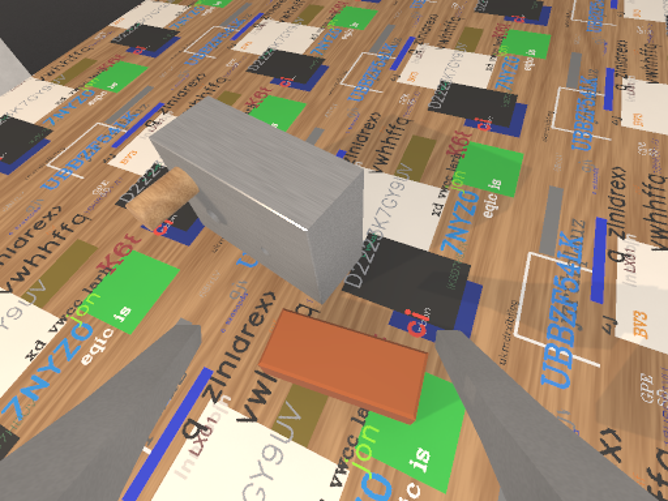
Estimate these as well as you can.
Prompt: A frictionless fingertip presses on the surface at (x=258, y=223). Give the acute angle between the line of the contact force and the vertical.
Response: 90 deg

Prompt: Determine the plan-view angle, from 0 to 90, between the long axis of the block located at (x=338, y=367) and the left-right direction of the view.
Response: 19 deg

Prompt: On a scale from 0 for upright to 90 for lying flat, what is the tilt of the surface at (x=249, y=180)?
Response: 90 deg

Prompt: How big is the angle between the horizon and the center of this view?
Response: 57 deg

